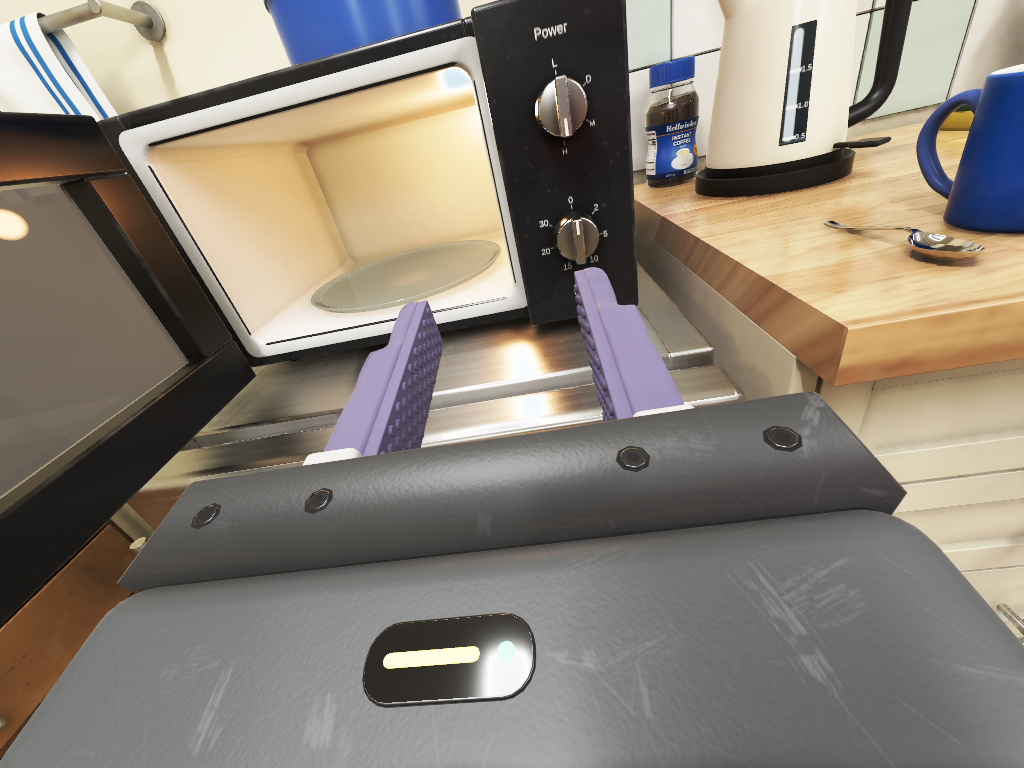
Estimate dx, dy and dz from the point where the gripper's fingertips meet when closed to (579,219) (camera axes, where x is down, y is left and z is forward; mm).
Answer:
(-108, -59, 185)

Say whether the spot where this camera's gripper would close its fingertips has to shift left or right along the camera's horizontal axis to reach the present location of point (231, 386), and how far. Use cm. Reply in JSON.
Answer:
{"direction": "left", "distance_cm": 28.9}

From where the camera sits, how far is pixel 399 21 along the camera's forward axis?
0.378 m

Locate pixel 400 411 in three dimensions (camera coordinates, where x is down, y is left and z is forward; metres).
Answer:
(0.007, 0.029, 0.106)

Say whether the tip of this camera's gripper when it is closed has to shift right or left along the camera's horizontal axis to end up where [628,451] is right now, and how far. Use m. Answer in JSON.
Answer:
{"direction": "right", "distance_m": 0.020}

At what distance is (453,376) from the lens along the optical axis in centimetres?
39.8

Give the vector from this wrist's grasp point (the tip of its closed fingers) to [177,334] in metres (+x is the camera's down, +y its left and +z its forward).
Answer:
(-0.019, 0.316, 0.235)

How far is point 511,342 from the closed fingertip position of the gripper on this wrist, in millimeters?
286

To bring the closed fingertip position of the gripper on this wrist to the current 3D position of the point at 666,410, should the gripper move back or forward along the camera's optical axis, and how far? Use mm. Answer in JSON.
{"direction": "back", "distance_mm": 70}

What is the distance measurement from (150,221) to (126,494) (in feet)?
0.785

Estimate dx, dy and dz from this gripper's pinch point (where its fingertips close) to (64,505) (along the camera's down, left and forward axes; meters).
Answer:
(0.107, 0.291, 0.115)

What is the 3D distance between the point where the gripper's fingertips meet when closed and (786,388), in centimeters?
25.3

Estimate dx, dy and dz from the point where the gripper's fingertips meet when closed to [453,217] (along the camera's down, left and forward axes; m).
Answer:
(-0.249, 0.095, 0.523)

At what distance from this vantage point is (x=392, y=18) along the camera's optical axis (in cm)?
37.5

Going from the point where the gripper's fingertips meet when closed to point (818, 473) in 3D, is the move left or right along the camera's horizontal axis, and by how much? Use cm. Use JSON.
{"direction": "right", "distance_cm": 4.2}

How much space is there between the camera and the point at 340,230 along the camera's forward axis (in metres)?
0.687

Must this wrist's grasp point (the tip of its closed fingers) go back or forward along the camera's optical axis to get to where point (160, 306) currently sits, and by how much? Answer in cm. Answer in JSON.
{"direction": "forward", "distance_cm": 22.0}

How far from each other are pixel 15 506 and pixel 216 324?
0.220 m

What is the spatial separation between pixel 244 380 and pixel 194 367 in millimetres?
58

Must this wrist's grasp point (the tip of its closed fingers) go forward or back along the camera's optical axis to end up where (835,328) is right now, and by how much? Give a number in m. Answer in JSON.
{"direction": "forward", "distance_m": 0.085}
